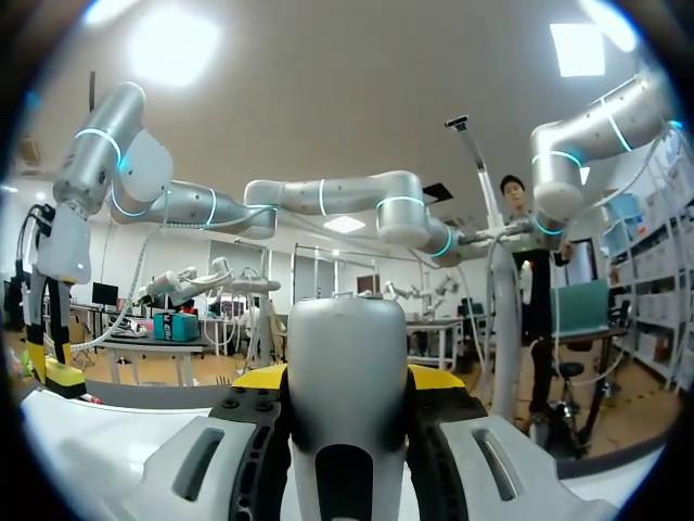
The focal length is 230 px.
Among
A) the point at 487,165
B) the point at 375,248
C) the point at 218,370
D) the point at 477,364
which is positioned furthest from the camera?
the point at 375,248

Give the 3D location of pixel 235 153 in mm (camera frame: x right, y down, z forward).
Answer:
(-1339, -1328, 2145)

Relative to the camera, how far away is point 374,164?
2.54 meters

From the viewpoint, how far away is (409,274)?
4.81 meters

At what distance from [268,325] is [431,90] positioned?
8.336 feet

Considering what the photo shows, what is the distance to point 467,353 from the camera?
11.272 feet

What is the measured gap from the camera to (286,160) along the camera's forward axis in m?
2.40

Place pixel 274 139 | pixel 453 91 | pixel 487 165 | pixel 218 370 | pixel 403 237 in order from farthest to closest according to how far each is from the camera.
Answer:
pixel 218 370 > pixel 487 165 > pixel 274 139 > pixel 453 91 > pixel 403 237

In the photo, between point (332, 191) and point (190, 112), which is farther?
point (190, 112)

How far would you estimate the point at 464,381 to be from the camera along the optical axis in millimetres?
2329

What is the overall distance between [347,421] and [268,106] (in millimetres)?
2261

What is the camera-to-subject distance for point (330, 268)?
16.667 ft

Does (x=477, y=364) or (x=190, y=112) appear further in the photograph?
(x=477, y=364)

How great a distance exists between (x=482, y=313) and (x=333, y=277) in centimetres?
318.9

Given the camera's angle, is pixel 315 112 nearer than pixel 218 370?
Yes

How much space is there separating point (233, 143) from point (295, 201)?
2.17 metres

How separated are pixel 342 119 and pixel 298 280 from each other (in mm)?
3549

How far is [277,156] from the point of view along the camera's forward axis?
2.32 metres

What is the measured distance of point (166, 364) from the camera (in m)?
2.37

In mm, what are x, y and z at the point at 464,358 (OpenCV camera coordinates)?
(1845, 1473, 3262)

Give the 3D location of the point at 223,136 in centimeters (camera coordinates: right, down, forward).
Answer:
(-134.4, -139.1, 182.4)

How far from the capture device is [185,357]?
3.236 feet

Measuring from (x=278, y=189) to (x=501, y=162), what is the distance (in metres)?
2.84
